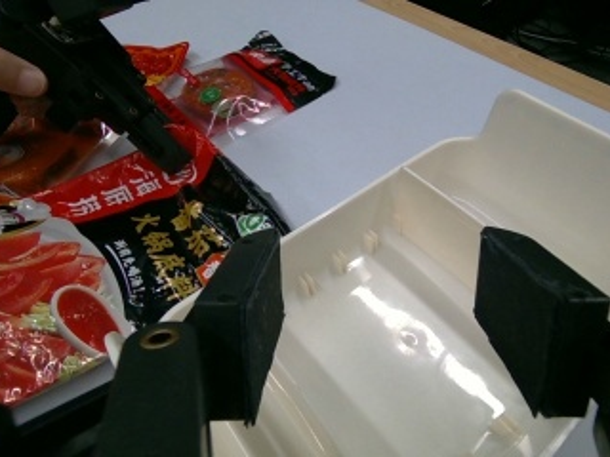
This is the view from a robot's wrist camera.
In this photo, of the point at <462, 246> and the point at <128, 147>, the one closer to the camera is the point at <462, 246>.
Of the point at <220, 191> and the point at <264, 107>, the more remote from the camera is the point at <264, 107>.
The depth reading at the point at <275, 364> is 22.5 cm.
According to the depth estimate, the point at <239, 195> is 27.5 cm from the camera.
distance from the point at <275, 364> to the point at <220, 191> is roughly 11.9 cm
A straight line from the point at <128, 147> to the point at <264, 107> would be 11.7 cm long.
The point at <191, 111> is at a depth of 36.1 cm.
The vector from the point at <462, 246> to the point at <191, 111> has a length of 25.4 cm.
